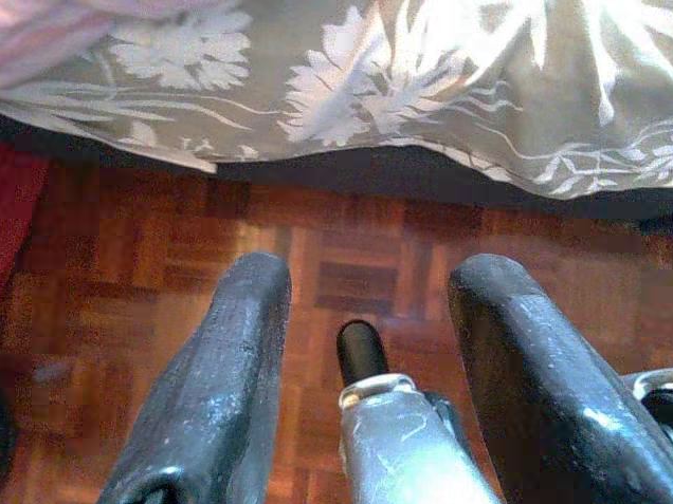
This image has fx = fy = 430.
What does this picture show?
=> A robot gripper with dark fingers is pointing down over a wooden floor, next to hanging fabric with a pale floral pattern.
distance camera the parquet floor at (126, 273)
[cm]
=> about 71.5 cm
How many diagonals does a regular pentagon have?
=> A regular pentagon has five diagonals.
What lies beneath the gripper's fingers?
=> A brown wooden floor lies beneath them.
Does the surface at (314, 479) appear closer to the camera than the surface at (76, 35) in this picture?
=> no
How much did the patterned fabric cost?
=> Can't tell from the photo.
